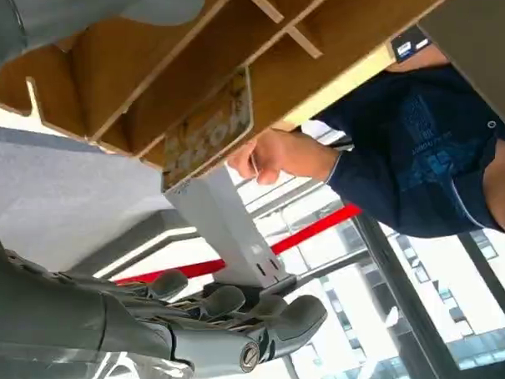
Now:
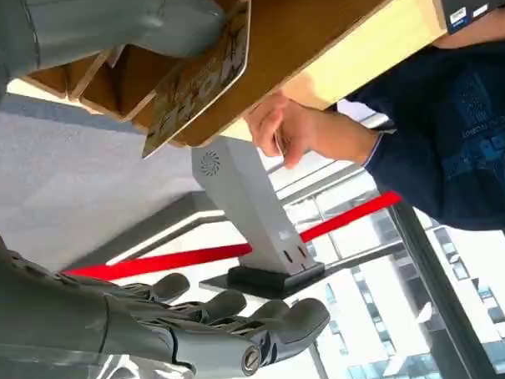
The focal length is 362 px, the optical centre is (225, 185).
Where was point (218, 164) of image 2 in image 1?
[189, 183]
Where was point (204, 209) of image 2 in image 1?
[174, 227]
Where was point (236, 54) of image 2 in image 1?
[242, 111]
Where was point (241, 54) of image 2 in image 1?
[247, 113]
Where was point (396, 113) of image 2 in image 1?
[353, 131]
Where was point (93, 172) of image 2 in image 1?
[60, 194]
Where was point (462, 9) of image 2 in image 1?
[407, 43]
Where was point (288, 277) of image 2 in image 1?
[262, 290]
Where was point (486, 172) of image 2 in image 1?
[434, 184]
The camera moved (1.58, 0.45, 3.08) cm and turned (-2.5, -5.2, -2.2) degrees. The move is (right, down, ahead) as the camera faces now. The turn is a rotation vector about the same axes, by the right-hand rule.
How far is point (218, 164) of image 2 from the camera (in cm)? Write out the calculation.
In image 1: (189, 183)
Lens distortion: small
Corrected for the turn = (189, 183) rotated by (2.5, 5.2, 2.2) degrees = (222, 166)
Shift in x = 222 − 218 = 4 px, too small to triangulate
Depth ≈ 124.3 cm
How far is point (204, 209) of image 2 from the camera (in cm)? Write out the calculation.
In image 1: (174, 227)
Lens distortion: small
Corrected for the turn = (174, 227) rotated by (2.5, 5.2, 2.2) degrees = (206, 209)
Shift in x = 206 − 204 = 2 px, too small to triangulate
Depth ≈ 310.5 cm
